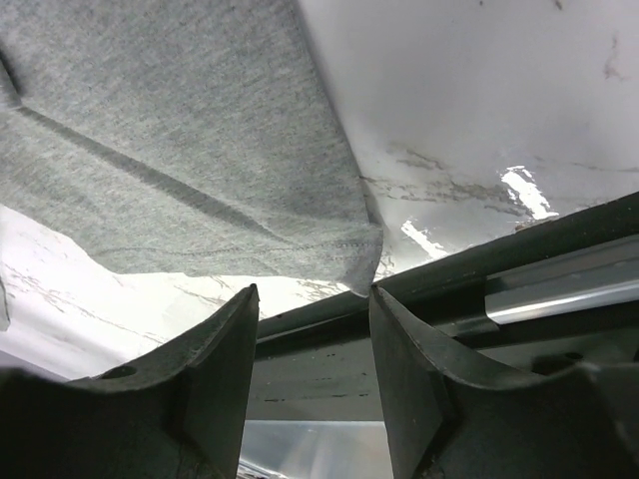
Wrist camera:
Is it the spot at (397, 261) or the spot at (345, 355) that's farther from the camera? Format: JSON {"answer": "spot at (345, 355)"}
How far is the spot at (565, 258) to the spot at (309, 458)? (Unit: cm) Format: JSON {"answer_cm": 54.6}
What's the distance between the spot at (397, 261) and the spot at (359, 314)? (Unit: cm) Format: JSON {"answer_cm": 7.0}
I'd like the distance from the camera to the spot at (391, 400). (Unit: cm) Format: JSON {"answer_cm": 10.5}
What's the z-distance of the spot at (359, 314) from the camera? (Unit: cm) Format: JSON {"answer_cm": 21.9}
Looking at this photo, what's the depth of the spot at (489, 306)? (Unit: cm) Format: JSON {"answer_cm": 16.6}
